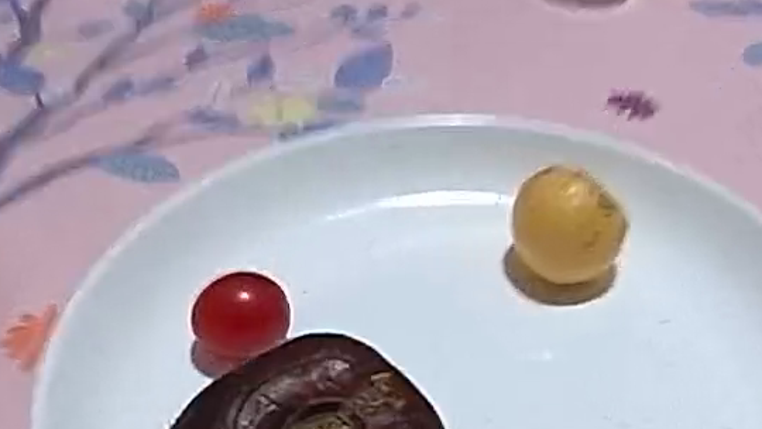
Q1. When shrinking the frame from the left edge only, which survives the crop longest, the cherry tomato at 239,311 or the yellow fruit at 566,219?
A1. The yellow fruit

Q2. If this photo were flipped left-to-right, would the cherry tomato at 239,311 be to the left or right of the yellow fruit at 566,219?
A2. Right

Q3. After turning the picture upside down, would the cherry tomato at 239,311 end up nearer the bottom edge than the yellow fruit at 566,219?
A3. No

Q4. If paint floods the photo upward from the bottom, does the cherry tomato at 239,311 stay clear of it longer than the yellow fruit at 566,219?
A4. No

